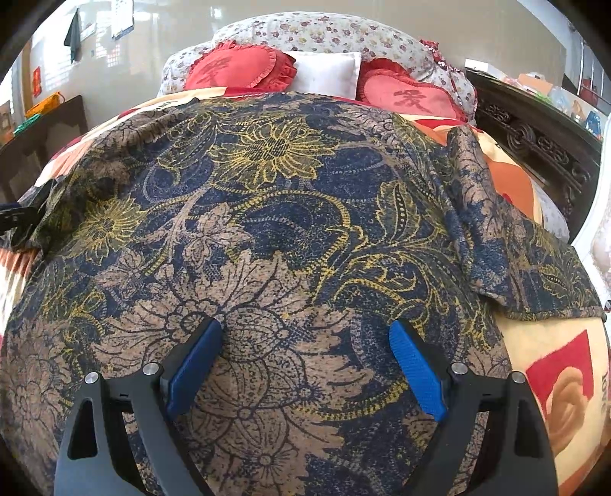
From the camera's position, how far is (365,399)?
8.8cm

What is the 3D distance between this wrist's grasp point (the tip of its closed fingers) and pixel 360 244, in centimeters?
5.6

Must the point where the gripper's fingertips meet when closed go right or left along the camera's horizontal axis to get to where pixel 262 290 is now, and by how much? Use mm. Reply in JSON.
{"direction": "left", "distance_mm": 24}

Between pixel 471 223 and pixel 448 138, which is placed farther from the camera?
pixel 448 138

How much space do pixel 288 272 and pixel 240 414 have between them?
78 millimetres

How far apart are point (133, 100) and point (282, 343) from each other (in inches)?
64.20

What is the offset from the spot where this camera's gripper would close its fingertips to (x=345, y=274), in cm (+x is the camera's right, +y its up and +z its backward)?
(2.1, 2.6, -0.1)

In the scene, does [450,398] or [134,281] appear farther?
[134,281]

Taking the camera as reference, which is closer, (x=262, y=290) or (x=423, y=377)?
(x=423, y=377)

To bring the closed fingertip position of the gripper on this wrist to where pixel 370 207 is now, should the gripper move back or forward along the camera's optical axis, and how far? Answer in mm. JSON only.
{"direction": "forward", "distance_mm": 27}

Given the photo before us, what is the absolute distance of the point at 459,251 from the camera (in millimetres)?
144

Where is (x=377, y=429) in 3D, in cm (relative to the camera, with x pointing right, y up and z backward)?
(3.1, -7.4, -7.8)

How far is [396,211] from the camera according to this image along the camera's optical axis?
0.510ft

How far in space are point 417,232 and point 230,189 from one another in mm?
138

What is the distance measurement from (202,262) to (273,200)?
0.064 metres

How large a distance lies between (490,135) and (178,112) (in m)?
1.254

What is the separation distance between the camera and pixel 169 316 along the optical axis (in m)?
0.108

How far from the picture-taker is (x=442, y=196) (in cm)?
16.3

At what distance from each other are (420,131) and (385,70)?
26.04 inches

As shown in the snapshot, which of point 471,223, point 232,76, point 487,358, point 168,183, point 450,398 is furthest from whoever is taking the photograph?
point 232,76

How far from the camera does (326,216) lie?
15.2 cm

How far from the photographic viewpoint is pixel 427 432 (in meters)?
0.075

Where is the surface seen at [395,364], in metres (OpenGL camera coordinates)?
(0.044, -0.053, -0.099)

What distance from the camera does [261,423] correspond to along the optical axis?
7.9cm

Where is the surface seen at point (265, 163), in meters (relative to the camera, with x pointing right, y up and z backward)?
(-0.032, 0.073, -0.175)

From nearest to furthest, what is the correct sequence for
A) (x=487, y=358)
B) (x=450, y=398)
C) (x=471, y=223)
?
1. (x=450, y=398)
2. (x=487, y=358)
3. (x=471, y=223)

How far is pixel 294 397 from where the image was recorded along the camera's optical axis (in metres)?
0.088
